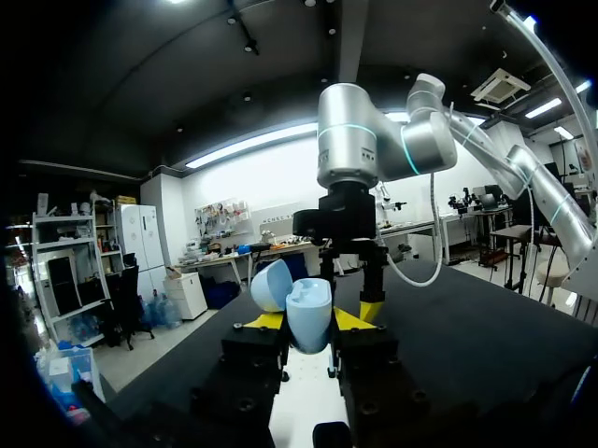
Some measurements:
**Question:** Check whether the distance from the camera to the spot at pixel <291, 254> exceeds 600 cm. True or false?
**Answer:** false

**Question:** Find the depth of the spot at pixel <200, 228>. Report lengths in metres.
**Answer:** ~3.329 m

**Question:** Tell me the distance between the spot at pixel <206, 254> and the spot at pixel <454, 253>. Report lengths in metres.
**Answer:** ~4.355 m

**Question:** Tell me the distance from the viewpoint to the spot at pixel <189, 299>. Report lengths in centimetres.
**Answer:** ~217.0 cm

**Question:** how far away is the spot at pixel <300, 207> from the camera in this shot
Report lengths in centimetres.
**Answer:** ~312.6 cm

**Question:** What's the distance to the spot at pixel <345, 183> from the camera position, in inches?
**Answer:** ~10.3 in

